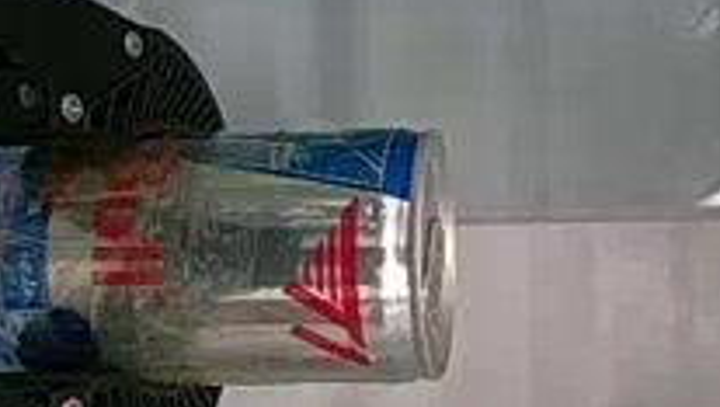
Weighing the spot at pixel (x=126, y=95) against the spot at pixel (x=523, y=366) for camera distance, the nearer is the spot at pixel (x=126, y=95).
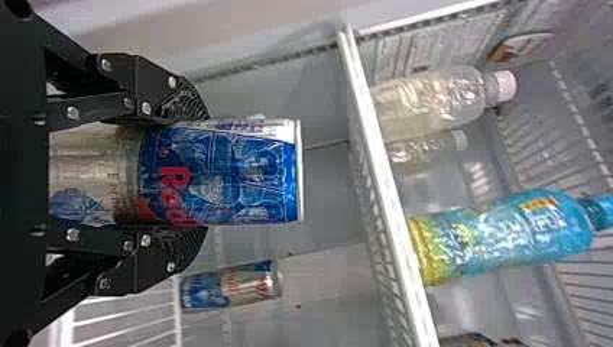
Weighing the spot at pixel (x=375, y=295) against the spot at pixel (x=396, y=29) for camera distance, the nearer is the spot at pixel (x=396, y=29).
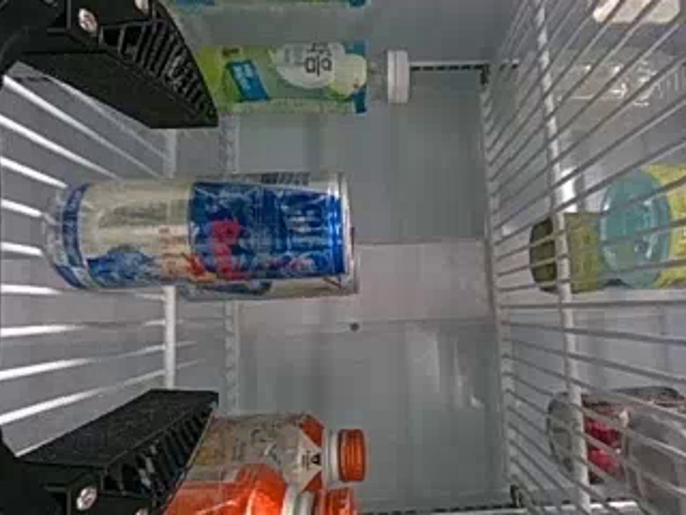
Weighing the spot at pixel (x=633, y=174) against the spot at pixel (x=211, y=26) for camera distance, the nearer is the spot at pixel (x=633, y=174).
